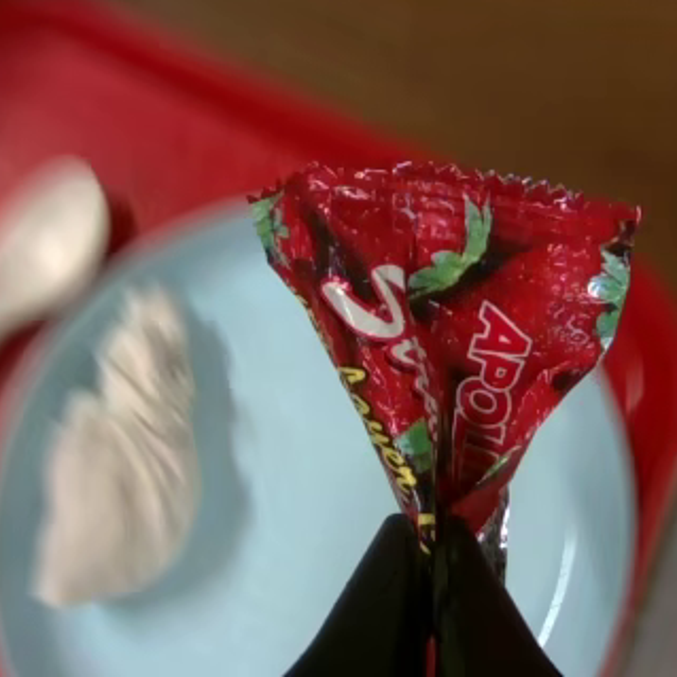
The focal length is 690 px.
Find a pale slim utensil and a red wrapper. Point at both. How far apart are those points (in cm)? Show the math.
Pale slim utensil: pixel (45, 240), depth: about 22.3 cm
Red wrapper: pixel (453, 270), depth: about 9.0 cm
Difference across the image: about 12.8 cm
Depth difference = 22.3 - 9.0 = 13.3 cm
Straight-line distance = sqrt(difference across the image^2 + depth difference^2) = sqrt(12.8^2 + 13.3^2) = 18.5 cm
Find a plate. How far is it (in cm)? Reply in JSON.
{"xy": [226, 620], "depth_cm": 20.3}
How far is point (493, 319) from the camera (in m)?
0.09
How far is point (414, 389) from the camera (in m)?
0.09
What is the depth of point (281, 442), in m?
0.22
